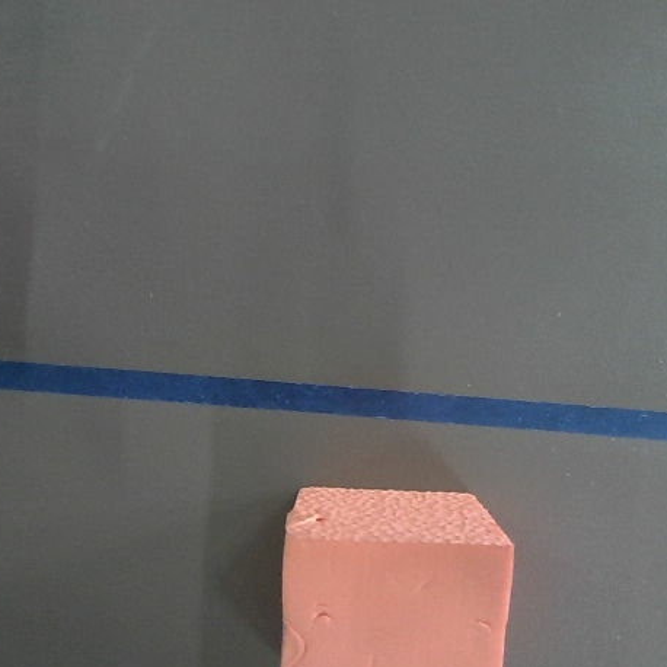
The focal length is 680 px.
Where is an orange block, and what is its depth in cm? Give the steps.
Pixel: (398, 575)
Edge pixels: (282, 592), (508, 601)
Size in pixels = sqrt((508 - 282)^2 + (601 - 592)^2) = 226 px
Actual size: about 5.7 cm
Depth = focal length * actual size / size in pixels = 680 * 5.7 / 226 = 17.2 cm
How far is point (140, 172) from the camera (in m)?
0.228
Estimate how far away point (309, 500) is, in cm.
21.2
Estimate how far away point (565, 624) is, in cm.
23.3
